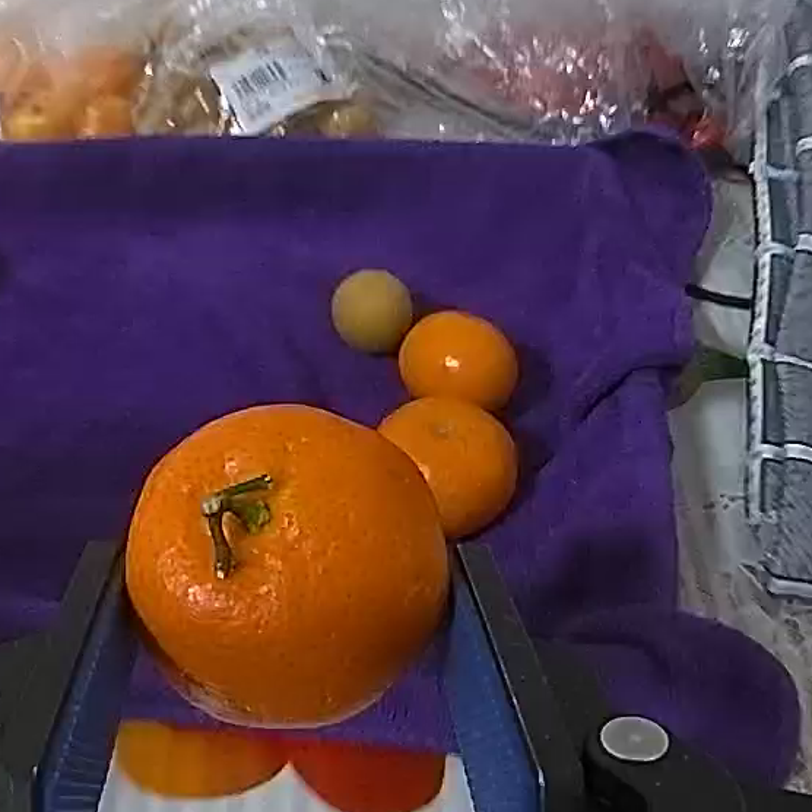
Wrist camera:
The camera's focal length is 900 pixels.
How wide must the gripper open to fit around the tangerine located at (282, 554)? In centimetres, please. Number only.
3.8
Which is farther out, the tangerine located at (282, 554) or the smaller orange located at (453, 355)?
smaller orange
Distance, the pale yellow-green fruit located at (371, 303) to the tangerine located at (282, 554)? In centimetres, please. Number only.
19.2
